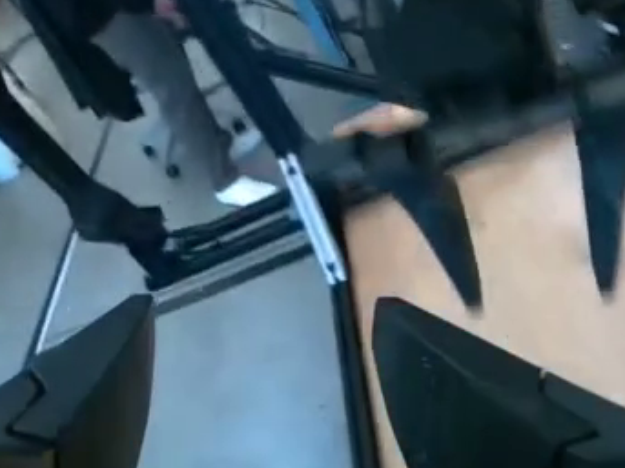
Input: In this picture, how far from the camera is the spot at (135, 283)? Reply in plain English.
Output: I'd say 243 cm.
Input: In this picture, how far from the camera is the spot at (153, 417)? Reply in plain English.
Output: I'd say 185 cm.
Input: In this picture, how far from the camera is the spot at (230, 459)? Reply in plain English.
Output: I'd say 162 cm.
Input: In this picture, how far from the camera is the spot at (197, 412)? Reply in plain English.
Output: I'd say 178 cm.
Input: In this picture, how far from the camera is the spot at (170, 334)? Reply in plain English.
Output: I'd say 210 cm.
